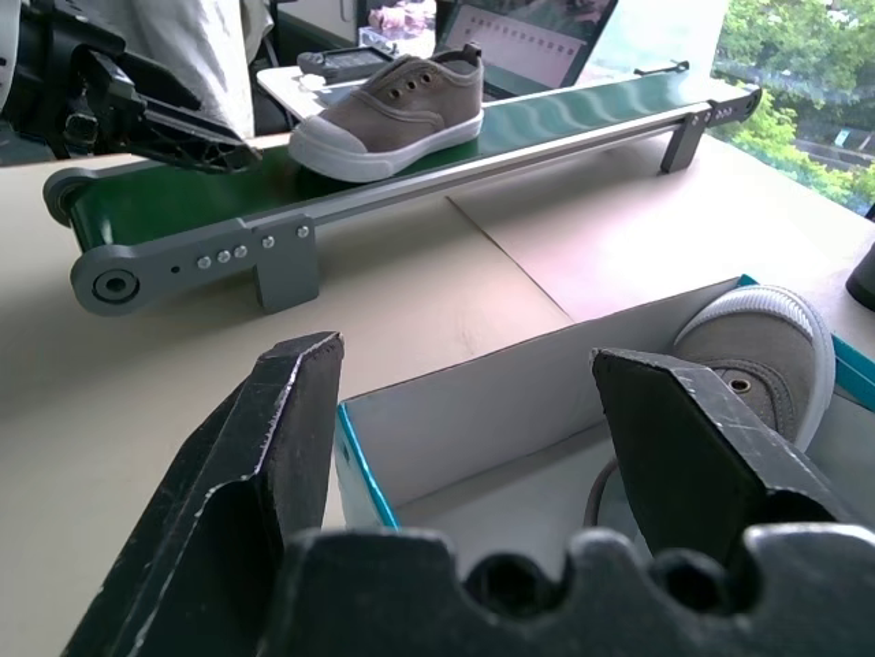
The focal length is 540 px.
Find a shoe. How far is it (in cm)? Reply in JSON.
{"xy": [417, 108], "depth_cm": 38.6}
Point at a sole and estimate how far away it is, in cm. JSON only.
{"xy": [330, 160], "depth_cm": 35.8}
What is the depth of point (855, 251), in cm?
49.9
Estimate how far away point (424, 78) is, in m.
0.382
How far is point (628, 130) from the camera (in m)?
0.500
